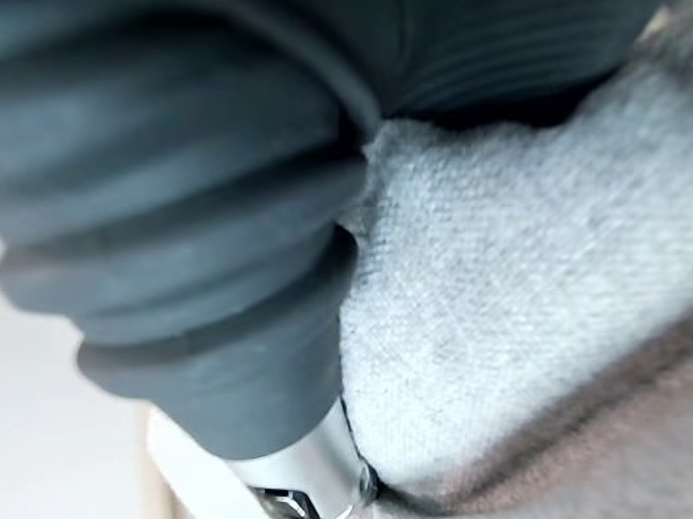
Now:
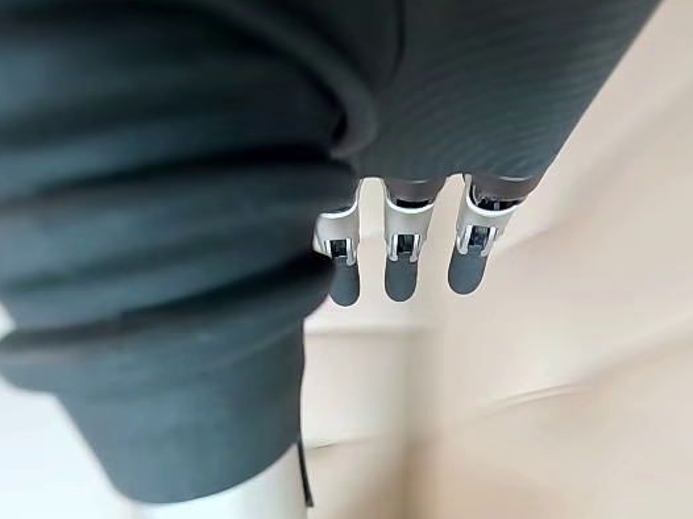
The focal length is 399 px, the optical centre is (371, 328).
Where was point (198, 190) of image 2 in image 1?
on the gripper
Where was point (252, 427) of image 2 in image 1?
on the gripper
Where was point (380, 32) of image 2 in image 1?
on the gripper
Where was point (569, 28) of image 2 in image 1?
on the gripper
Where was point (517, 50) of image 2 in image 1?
on the gripper
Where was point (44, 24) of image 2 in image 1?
on the gripper
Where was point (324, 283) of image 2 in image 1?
on the gripper
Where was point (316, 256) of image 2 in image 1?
on the gripper
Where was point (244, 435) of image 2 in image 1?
on the gripper
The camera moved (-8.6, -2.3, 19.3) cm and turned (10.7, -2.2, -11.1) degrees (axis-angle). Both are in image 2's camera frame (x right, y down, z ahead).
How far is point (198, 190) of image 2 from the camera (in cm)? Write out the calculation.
In image 1: it moves with the camera, so can't triangulate
Estimated depth ≈ 4.5 cm
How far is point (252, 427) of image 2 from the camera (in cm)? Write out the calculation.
In image 1: it moves with the camera, so can't triangulate
Estimated depth ≈ 6.6 cm
